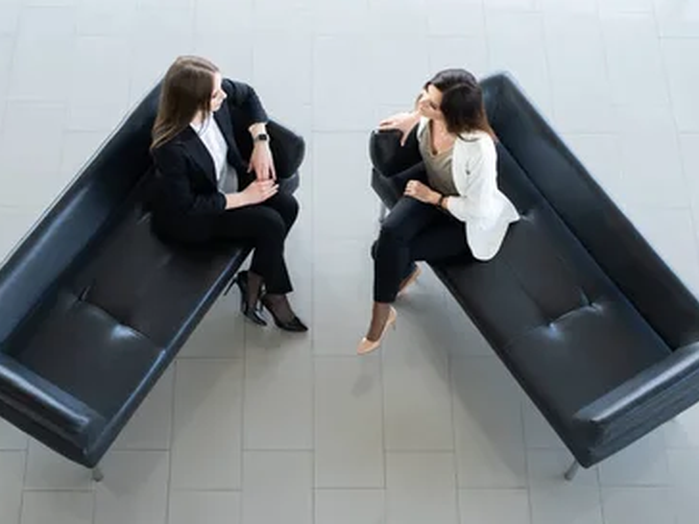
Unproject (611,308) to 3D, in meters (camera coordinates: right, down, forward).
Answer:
(0.95, 0.17, 3.60)

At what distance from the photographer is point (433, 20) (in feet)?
15.5

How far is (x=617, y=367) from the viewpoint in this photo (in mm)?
3487

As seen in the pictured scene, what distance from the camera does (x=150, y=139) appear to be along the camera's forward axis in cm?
360

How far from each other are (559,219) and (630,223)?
349mm

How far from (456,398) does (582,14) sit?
209cm

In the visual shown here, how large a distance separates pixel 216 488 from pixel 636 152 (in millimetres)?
2387

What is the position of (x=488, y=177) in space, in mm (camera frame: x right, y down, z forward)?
(491, -298, 3477)

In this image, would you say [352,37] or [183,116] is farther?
[352,37]

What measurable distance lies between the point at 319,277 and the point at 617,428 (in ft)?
4.75

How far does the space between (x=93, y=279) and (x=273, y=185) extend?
0.74m

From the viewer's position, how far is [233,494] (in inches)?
146

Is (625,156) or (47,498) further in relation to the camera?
(625,156)

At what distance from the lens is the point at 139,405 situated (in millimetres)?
3569

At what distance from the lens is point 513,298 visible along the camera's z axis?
3.61 metres

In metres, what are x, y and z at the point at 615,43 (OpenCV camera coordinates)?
(1.28, -1.06, 4.74)

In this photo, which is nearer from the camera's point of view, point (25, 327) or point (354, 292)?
point (25, 327)

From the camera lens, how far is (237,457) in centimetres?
377

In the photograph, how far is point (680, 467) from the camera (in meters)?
3.85

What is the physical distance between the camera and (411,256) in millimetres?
3659

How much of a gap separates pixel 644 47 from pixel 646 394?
2.20 meters
